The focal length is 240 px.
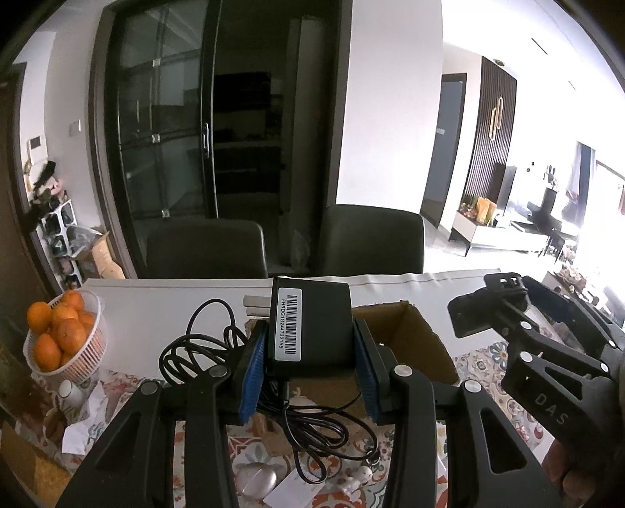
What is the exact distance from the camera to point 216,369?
7.7 cm

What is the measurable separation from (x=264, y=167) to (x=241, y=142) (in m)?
0.43

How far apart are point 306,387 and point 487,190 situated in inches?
120.45

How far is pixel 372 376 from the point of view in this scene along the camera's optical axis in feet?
0.25

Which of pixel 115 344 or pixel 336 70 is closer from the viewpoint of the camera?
pixel 115 344

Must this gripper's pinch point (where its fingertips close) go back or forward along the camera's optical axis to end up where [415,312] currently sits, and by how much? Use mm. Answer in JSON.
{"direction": "forward", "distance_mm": 182}

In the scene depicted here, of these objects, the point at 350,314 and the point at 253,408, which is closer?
the point at 253,408

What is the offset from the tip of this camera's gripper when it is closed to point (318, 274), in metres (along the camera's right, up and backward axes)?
(0.030, 0.004, -0.686)

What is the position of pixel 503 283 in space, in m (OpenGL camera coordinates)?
(0.116, -0.011, -0.109)

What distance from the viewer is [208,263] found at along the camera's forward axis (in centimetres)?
60.7

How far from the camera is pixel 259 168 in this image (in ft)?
8.94

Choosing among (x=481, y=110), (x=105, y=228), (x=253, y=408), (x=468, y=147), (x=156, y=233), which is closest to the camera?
(x=253, y=408)

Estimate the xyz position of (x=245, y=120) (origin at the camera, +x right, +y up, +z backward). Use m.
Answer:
(-0.732, 1.660, -2.318)

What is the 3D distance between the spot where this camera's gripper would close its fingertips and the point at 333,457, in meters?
0.28

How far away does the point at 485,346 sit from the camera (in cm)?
42.8

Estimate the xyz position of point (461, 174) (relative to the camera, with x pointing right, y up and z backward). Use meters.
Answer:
(1.741, 1.041, -2.209)

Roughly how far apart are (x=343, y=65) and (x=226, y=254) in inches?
43.99

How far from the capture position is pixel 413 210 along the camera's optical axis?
147.4 cm

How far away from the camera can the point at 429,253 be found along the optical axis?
2.26 m

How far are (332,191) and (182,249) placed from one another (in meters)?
0.95

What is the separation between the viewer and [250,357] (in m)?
0.09

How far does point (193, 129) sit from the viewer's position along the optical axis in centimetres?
109.8

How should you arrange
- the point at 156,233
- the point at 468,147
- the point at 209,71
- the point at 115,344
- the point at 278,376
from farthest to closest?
the point at 468,147 → the point at 209,71 → the point at 156,233 → the point at 115,344 → the point at 278,376

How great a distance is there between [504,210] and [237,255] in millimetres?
3334

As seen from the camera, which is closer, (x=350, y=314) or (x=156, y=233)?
(x=350, y=314)

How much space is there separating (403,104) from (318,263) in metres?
1.06

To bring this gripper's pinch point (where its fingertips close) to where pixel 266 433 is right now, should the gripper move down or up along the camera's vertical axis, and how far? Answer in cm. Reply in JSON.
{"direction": "down", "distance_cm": 11.6}
